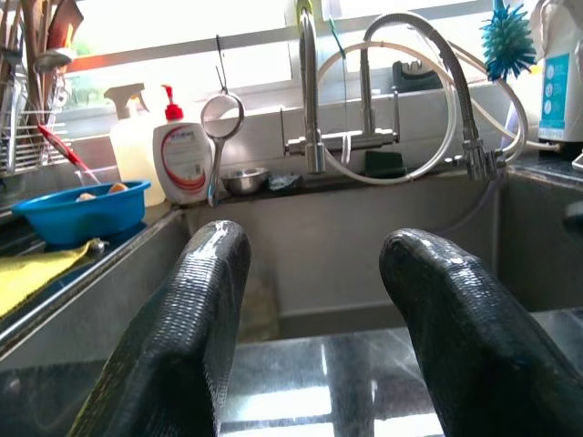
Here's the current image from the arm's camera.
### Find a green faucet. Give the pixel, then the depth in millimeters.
This photo doesn't show any green faucet.

